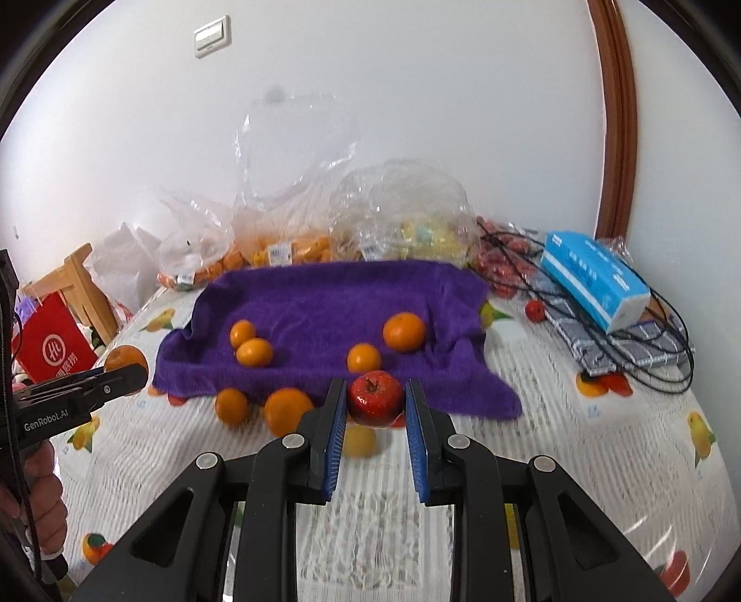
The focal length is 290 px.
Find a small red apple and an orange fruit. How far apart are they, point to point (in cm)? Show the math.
Small red apple: at (376, 393), depth ≈ 10.9 cm
Orange fruit: at (284, 408), depth ≈ 20.4 cm
Gap across the image ≈ 8.2 cm
Depth gap = 20.4 - 10.9 = 9.5 cm
Distance = sqrt(gap across the image^2 + depth gap^2) = sqrt(8.2^2 + 9.5^2) = 12.5 cm
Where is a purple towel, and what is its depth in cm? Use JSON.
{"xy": [312, 312], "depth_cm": 35.9}
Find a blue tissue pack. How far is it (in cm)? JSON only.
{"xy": [605, 287], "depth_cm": 25.0}
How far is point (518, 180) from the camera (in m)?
0.46
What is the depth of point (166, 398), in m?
0.26
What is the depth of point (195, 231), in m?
0.37
